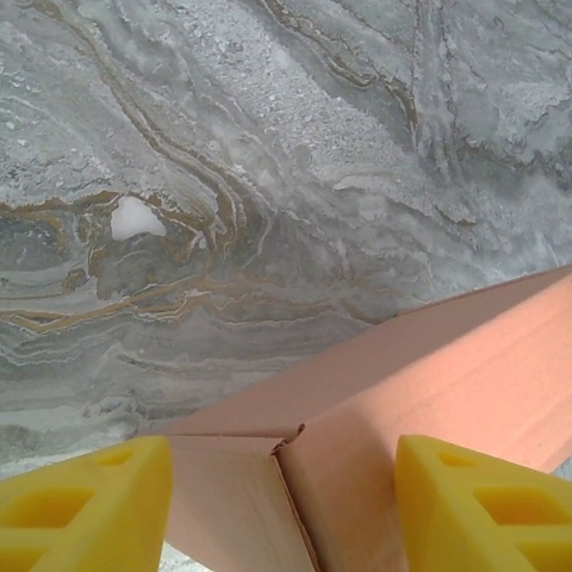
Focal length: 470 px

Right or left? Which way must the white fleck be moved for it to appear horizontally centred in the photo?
right
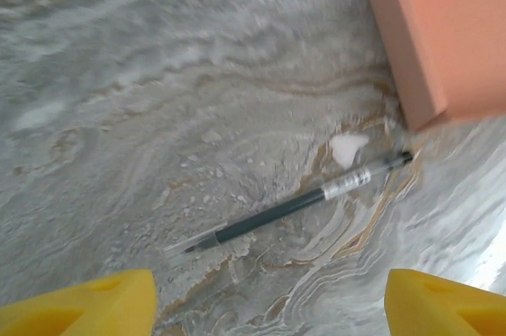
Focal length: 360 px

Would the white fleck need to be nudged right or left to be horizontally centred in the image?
left
